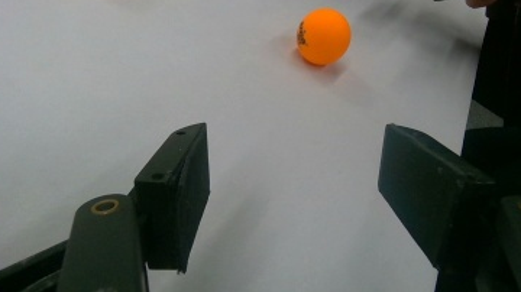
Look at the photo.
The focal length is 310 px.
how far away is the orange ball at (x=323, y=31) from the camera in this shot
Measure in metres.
0.219 m
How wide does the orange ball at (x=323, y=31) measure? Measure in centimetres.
3.7 cm
